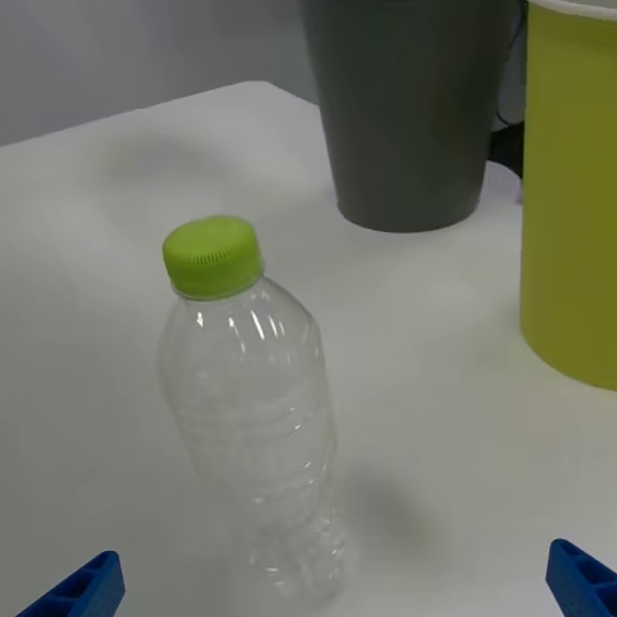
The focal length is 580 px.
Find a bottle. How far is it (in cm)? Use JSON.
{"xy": [256, 420], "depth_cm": 21.1}
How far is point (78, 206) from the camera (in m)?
0.72
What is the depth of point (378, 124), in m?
0.51
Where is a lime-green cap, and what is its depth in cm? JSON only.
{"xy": [212, 254], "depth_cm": 18.1}
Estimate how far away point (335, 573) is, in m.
0.32
